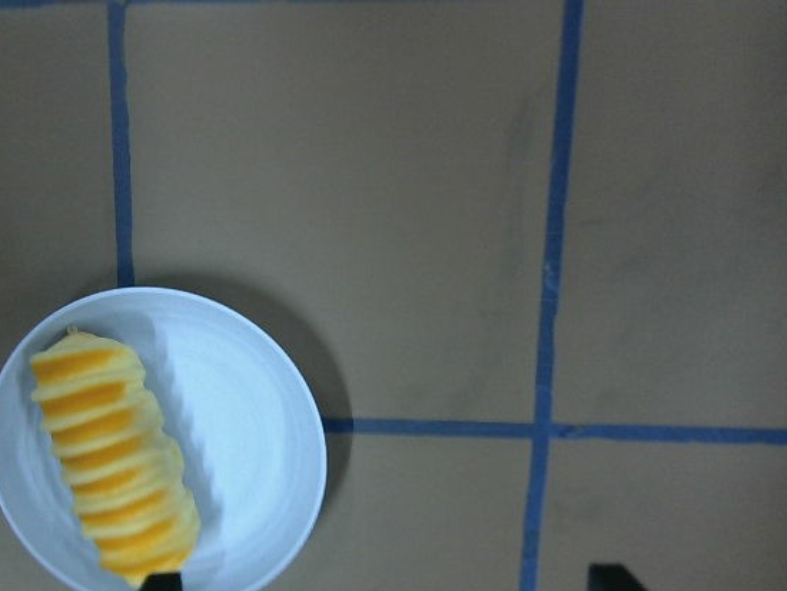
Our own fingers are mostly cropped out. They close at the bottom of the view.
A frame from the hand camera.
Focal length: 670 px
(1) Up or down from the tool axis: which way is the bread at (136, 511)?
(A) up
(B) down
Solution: (B)
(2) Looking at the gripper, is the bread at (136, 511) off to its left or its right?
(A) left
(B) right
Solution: (A)
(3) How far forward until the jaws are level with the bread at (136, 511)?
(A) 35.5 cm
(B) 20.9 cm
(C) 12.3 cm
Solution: (B)
